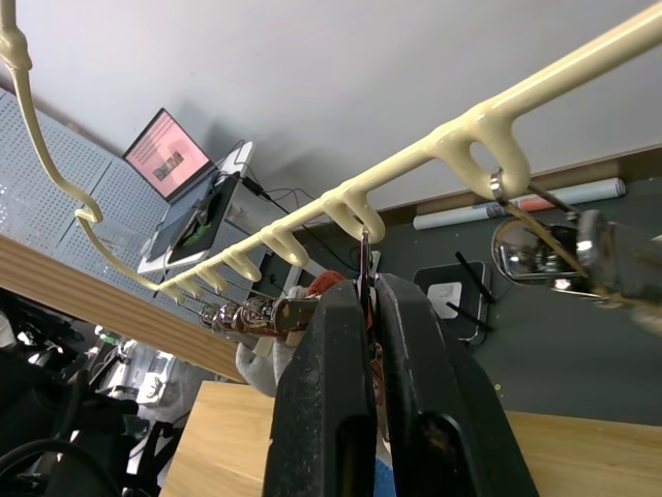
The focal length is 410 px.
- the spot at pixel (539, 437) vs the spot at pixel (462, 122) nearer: The spot at pixel (462, 122).
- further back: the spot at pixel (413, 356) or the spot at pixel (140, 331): The spot at pixel (140, 331).
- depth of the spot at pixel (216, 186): 121.3cm.
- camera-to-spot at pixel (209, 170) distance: 131.6cm.
